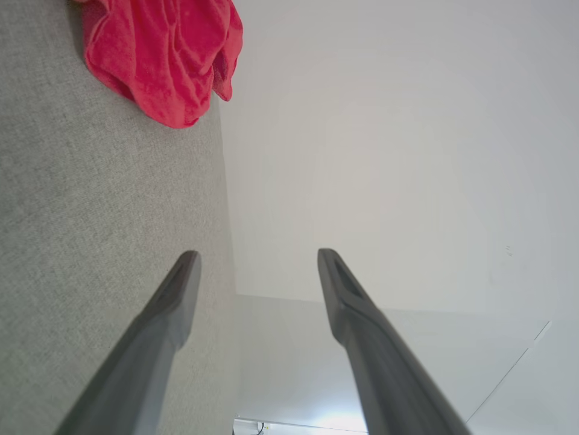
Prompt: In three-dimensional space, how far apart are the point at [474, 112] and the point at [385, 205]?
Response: 23.7 cm

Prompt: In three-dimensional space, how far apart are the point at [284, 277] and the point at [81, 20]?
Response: 75.8 cm

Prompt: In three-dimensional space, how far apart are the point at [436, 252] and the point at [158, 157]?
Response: 70.6 cm

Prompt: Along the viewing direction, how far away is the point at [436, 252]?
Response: 73.7 cm

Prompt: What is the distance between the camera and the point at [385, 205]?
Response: 67.3 cm

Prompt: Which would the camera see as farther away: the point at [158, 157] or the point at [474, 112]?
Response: the point at [474, 112]

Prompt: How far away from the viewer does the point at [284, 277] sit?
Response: 83.2 cm

